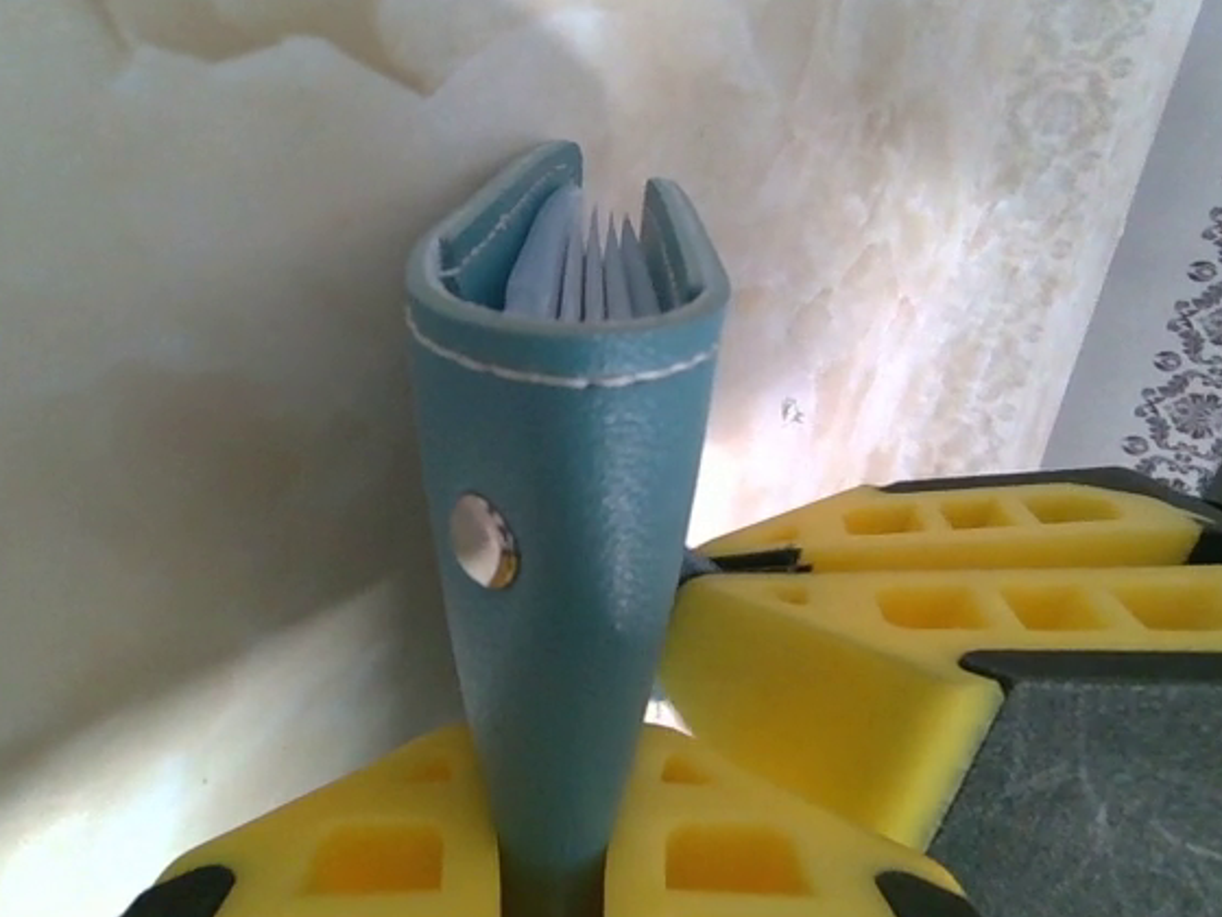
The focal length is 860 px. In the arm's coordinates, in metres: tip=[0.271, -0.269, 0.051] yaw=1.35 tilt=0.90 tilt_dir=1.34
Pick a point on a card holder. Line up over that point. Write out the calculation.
Card holder: at (572, 479)
Spot straight below the gripper: (337, 641)
Offset right in the picture ≈ -0.015 m, after correcting for the viewing angle (in raw pixels, the point is right of the landing spot)
Offset up in the picture ≈ 0.047 m
Picture right, in the arm's axes = (cos(yaw), sin(yaw)) = (cos(1.35), sin(1.35)) = (0.219, 0.976)
Picture up, in the arm's axes = (-sin(yaw), cos(yaw)) = (-0.976, 0.219)
Move = offset right × picture right + offset up × picture up = -0.015 × (0.219, 0.976) + 0.047 × (-0.976, 0.219) = (-0.049, -0.004) m
Goal = tip + move = (0.271, -0.269) + (-0.049, -0.004) = (0.222, -0.273) m
Length of the move = √((-0.049)² + (-0.004)²) = 0.049 m
Lined up before moving (within 0.02 m)? 0.049 ≥ 0.02, so no
